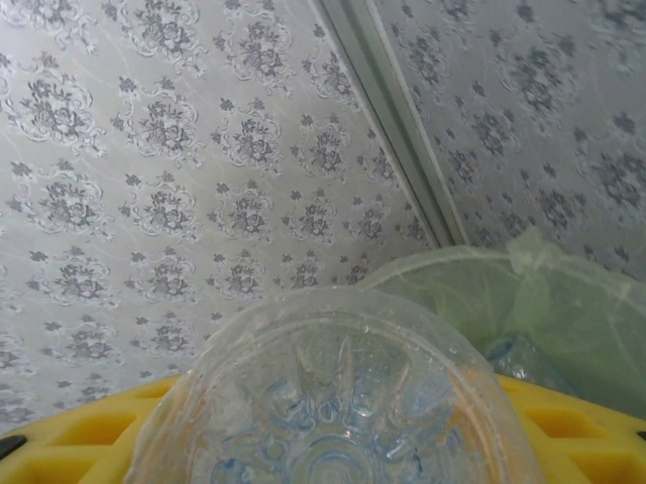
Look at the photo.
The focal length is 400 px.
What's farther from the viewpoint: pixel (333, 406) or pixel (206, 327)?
Pixel (206, 327) is further.
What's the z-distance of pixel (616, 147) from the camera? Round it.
0.24 m.
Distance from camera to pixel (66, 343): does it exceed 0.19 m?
Yes.
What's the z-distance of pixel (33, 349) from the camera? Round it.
I'd say 0.42 m.
